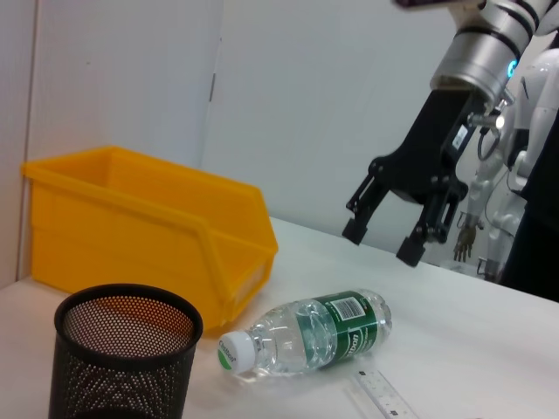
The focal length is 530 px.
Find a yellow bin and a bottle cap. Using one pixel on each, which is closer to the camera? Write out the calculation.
Yellow bin: pixel (120, 216), depth ≈ 45.9 cm
Bottle cap: pixel (236, 346), depth ≈ 41.0 cm
Comparison: 41.0 < 45.9
Closer to the camera: bottle cap
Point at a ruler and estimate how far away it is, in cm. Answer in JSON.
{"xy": [383, 394], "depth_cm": 46.0}
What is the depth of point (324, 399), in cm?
43.8
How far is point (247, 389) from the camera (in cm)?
43.1
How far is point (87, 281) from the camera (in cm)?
49.7
